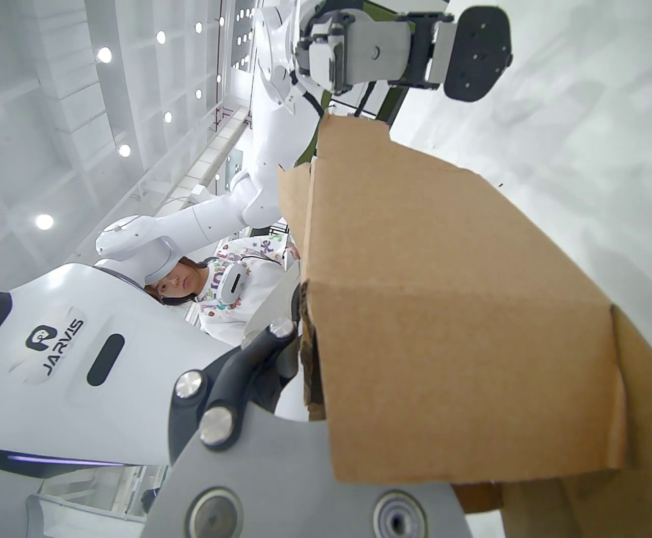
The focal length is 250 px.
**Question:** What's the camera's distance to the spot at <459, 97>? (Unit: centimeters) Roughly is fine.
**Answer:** about 18 centimeters

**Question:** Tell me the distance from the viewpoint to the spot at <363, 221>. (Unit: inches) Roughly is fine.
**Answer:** about 3 inches

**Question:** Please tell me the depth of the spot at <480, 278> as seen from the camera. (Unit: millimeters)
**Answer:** about 56 millimeters

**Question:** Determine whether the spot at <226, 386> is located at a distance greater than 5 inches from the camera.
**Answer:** no

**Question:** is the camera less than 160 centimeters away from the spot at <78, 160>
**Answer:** no

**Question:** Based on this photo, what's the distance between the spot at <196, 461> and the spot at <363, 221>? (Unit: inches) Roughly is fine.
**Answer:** about 3 inches

